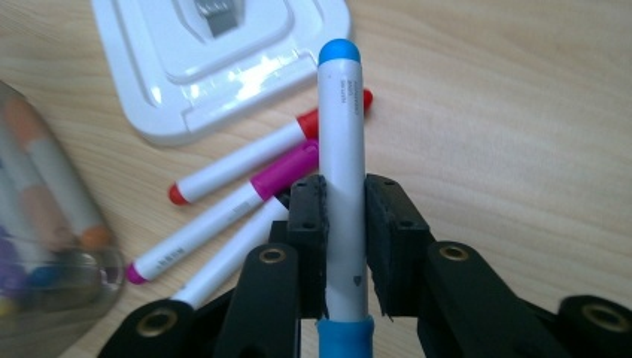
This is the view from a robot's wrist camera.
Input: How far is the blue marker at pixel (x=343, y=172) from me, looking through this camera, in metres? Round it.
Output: 0.10 metres
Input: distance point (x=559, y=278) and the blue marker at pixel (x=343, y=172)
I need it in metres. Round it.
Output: 0.14 metres
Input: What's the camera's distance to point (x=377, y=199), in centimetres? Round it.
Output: 9 centimetres
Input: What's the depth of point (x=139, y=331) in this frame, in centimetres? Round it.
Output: 5 centimetres
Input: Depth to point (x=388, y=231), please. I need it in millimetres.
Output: 74 millimetres
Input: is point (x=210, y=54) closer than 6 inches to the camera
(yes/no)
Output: no
